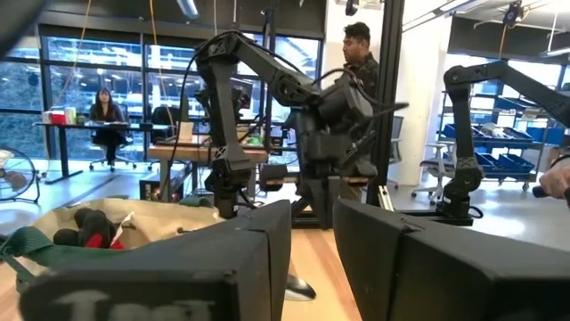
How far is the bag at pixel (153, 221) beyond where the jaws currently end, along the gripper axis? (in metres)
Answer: approximately 0.21 metres
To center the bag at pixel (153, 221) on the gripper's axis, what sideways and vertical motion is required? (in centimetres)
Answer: left: 18 centimetres, down: 13 centimetres
